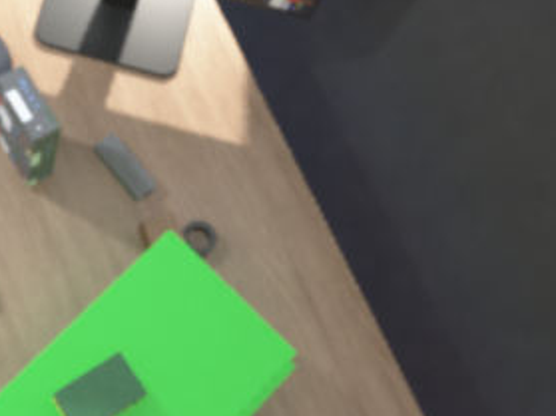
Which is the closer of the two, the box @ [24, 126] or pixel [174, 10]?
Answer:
box @ [24, 126]
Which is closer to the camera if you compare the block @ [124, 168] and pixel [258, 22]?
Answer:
block @ [124, 168]
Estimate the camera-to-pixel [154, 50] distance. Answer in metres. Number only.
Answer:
1.61
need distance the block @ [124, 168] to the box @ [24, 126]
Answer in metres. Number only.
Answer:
0.21
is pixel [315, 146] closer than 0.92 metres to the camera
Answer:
No
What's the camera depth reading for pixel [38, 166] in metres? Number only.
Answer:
1.44
